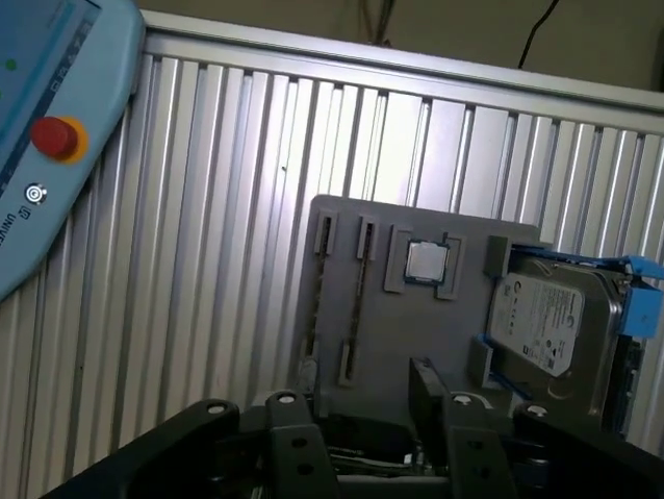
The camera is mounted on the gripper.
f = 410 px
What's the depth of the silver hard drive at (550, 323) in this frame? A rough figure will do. Close to 0.28 m.
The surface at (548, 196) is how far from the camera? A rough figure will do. It's roughly 0.37 m from the lens.
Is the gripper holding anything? No, its fingers look open and nothing appears to be held between them.
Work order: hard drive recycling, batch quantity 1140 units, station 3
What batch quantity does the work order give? The work order gives a batch quantity of 1140 units.
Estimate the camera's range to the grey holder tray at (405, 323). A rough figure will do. I'd estimate 0.37 m.
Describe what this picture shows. A black gripper is above a ribbed metal table with a grey holder carrying computer parts, and part of a light blue control panel shows at the left.
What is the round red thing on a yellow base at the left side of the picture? It is an emergency stop button.
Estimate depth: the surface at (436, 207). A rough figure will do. Looks like 0.37 m.
